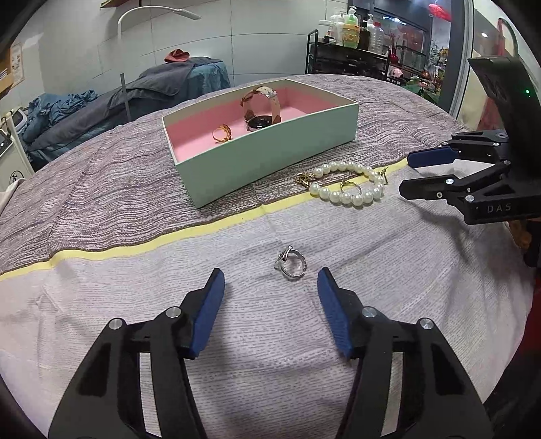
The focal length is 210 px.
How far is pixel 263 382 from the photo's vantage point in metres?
0.079

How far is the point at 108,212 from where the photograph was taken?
0.171 m

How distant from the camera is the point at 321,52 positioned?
0.666m

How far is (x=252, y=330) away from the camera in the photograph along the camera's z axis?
10.0 cm

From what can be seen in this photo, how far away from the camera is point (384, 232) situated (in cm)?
13.8

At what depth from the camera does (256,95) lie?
27.0 centimetres

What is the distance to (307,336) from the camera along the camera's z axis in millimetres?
96

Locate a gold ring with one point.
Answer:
(222, 133)

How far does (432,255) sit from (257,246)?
0.423 feet

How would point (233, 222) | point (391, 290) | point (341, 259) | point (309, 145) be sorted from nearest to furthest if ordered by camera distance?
1. point (391, 290)
2. point (341, 259)
3. point (233, 222)
4. point (309, 145)

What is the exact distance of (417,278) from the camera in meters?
0.108

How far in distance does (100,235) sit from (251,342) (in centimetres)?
17.2

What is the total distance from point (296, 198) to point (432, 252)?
0.392 feet

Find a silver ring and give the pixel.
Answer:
(291,267)

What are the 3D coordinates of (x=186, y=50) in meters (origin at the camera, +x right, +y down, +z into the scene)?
(-0.568, -1.143, 0.990)

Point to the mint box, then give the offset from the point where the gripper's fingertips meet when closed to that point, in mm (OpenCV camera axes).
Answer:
[264,158], offset (-5, -87, 47)

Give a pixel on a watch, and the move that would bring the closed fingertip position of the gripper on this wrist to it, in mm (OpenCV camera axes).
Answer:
[262,107], offset (-11, -204, 158)

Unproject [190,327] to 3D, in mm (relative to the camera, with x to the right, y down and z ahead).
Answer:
(-30, 42, 67)

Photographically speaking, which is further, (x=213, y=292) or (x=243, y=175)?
(x=243, y=175)

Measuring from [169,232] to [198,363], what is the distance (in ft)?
0.348

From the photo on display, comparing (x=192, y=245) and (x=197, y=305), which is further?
(x=192, y=245)
